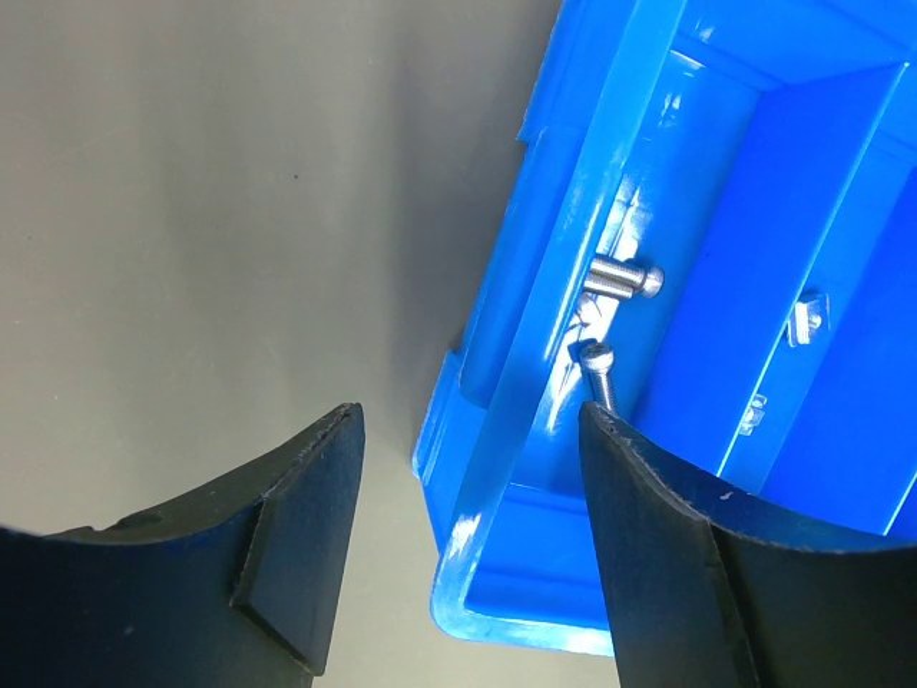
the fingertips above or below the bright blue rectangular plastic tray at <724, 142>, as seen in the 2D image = below
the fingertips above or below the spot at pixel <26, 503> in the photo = above
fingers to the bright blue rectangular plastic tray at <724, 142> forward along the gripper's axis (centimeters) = 11.5
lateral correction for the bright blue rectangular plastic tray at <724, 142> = right
